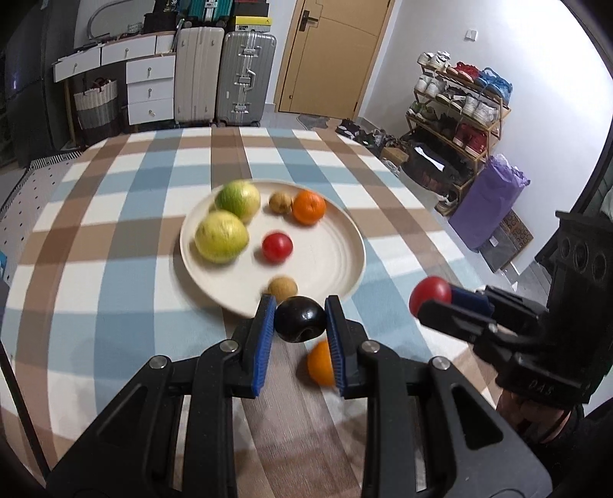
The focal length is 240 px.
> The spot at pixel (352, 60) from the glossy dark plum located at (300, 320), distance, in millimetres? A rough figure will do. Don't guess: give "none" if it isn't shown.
roughly 2502 mm
